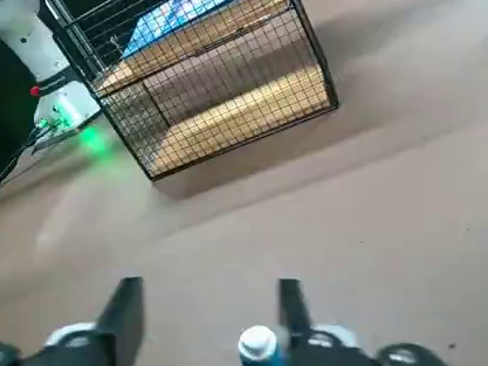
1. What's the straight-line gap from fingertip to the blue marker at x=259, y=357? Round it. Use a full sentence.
From the fingertips, the distance to the blue marker at x=259, y=357 comes to 3 cm.
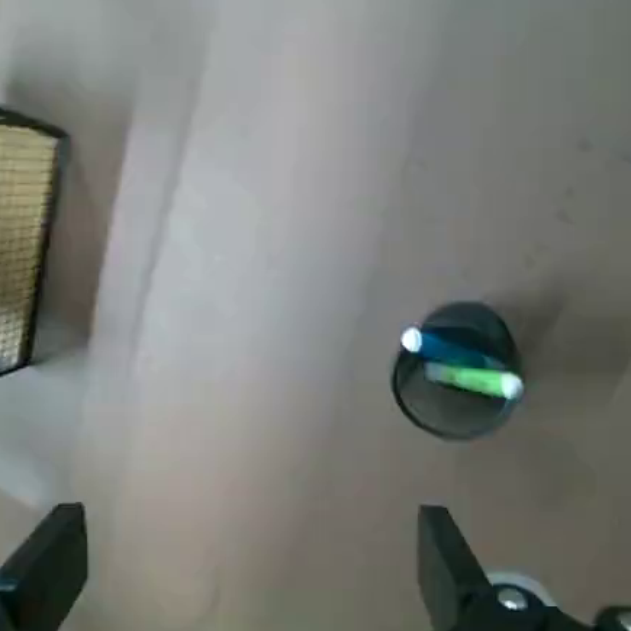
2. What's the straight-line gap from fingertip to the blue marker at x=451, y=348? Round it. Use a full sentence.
From the fingertips, the distance to the blue marker at x=451, y=348 comes to 28 cm.
